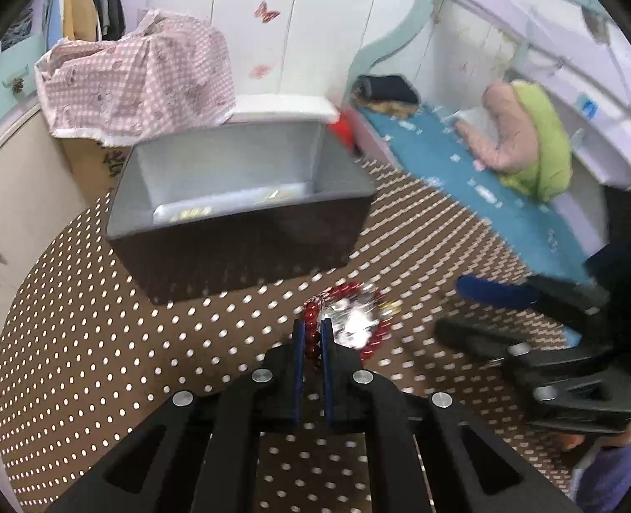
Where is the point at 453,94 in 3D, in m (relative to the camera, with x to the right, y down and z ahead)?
(0.944, -1.117, 1.318)

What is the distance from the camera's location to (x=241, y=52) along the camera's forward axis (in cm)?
99.8

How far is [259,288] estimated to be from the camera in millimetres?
165

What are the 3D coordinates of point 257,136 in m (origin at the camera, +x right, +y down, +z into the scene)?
(-0.043, -0.090, 0.173)

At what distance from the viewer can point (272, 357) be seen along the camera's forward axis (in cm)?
9.3

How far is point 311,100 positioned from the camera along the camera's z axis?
1.232 metres

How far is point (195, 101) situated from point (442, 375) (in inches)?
40.95

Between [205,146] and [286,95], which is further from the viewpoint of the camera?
[286,95]

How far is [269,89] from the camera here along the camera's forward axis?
1.221 meters

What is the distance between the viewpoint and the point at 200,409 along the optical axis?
0.212 feet

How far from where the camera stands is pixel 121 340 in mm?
123

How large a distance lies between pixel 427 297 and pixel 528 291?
7.9 centimetres

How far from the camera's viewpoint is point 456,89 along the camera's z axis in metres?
1.277

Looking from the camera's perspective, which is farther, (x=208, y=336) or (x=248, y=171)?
(x=248, y=171)

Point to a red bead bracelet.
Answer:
[347, 316]

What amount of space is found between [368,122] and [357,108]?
0.167 meters

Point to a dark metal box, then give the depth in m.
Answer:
(239,233), 0.120 m

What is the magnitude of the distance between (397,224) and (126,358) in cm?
23.6

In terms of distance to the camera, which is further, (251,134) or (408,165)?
(408,165)
